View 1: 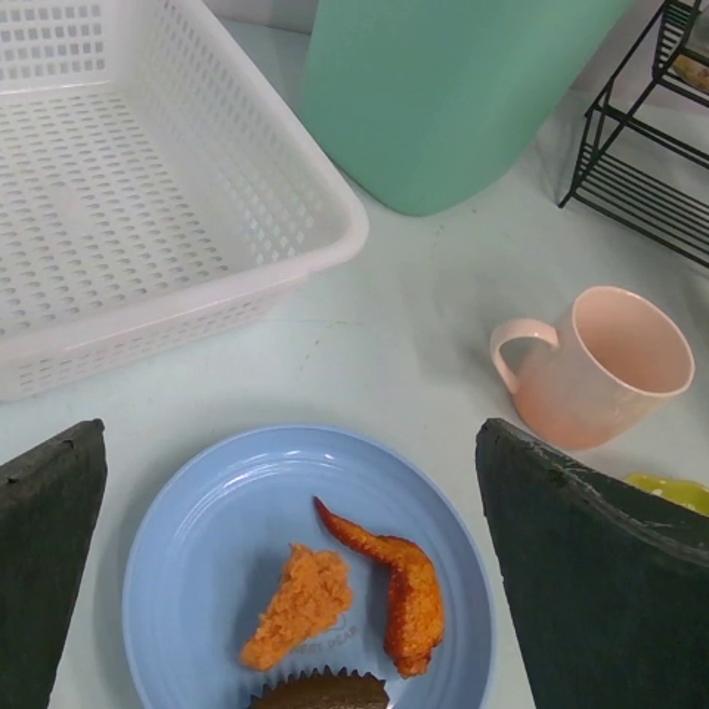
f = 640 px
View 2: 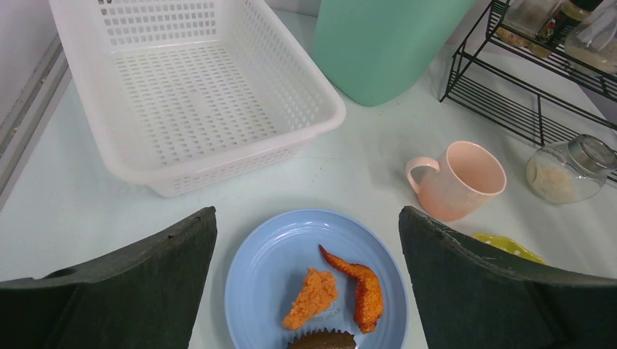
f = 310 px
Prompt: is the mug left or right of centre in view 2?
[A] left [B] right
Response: [B]

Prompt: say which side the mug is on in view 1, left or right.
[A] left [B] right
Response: [B]

